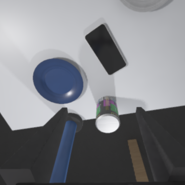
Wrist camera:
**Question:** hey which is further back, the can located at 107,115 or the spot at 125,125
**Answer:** The spot at 125,125

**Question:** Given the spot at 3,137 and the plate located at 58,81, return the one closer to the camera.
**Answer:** The plate located at 58,81

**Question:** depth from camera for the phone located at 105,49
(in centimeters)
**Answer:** 38.4 cm

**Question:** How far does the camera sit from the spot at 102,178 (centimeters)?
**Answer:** 230.3 cm

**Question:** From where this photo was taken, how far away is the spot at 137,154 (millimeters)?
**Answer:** 1605 mm

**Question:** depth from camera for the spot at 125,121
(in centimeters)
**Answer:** 167.2 cm

